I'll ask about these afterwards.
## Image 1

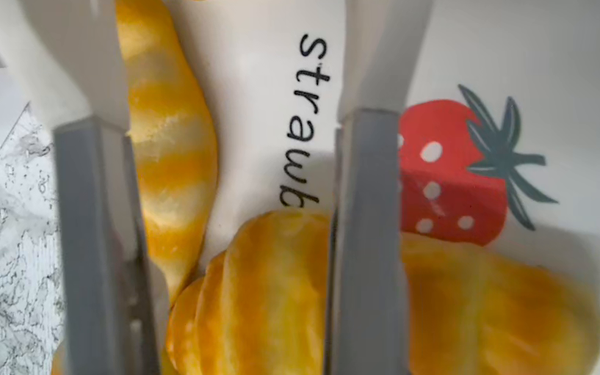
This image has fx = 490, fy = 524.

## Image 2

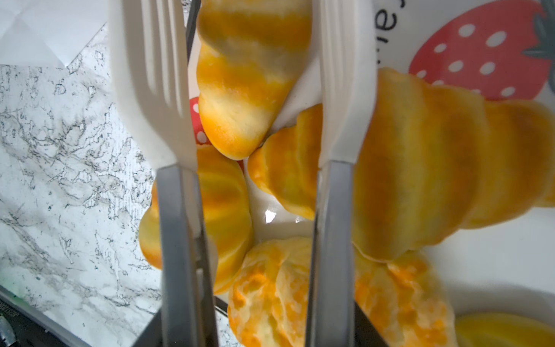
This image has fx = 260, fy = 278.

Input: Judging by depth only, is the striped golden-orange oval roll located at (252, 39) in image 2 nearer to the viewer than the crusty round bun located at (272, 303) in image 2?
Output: Yes
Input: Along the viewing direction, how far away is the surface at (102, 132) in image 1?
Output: 0.068 m
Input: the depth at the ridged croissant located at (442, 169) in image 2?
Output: 0.095 m
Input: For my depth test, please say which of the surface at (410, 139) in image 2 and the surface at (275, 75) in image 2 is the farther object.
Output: The surface at (275, 75) in image 2
